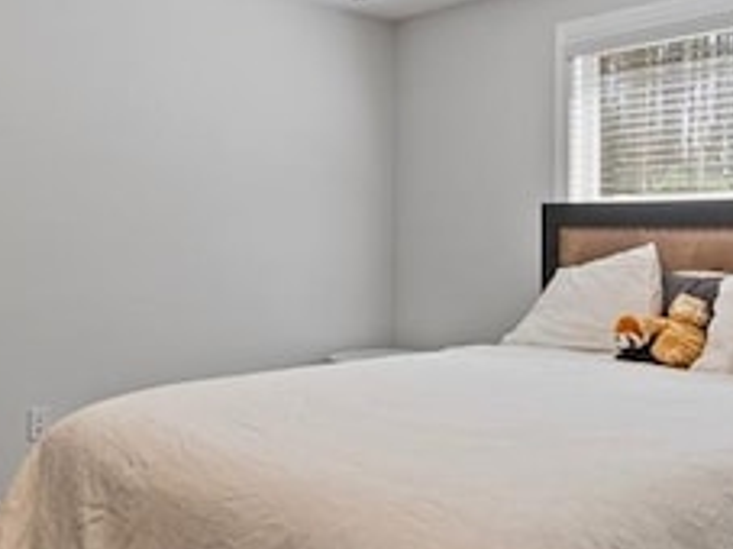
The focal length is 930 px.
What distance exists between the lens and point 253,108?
4.53 m

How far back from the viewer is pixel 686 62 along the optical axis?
3.76 metres

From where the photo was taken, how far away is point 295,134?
4.70 meters

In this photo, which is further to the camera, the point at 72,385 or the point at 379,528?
the point at 72,385

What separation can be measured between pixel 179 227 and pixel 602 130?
196 centimetres

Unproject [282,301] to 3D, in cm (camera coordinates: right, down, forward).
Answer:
(-41, 13, 468)

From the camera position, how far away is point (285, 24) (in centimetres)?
464

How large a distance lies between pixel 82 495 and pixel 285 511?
2.23ft

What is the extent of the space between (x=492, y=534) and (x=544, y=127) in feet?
10.4

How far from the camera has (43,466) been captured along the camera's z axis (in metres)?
2.22

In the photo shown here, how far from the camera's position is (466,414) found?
2.17 m

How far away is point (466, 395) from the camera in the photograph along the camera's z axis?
2425 mm

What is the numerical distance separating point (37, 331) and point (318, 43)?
6.54 ft

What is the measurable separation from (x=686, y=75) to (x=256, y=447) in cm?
269

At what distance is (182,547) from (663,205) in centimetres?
251

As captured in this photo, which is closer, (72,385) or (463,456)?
(463,456)

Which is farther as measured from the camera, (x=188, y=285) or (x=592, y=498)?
(x=188, y=285)

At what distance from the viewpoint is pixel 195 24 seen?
14.1ft

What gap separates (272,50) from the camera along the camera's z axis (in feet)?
15.1

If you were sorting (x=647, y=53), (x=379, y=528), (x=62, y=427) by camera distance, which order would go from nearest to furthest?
(x=379, y=528)
(x=62, y=427)
(x=647, y=53)

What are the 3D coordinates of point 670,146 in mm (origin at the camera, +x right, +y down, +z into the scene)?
(1280, -538, 3842)

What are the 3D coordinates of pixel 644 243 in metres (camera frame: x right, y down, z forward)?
(1.10, -0.12, 3.61)

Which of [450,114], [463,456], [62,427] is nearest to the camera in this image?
[463,456]
